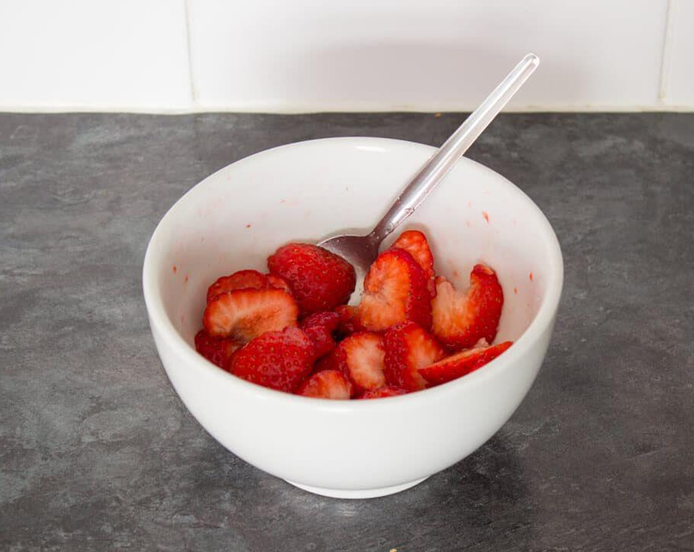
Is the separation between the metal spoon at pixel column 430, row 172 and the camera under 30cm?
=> nope
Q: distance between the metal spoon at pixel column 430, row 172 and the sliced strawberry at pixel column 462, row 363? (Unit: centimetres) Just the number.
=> 8.7
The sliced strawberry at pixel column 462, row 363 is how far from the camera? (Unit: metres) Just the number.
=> 0.566
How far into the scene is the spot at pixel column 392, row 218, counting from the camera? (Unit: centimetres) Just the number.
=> 63.3
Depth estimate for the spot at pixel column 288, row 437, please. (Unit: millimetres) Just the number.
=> 534
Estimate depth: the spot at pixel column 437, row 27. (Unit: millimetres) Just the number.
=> 806
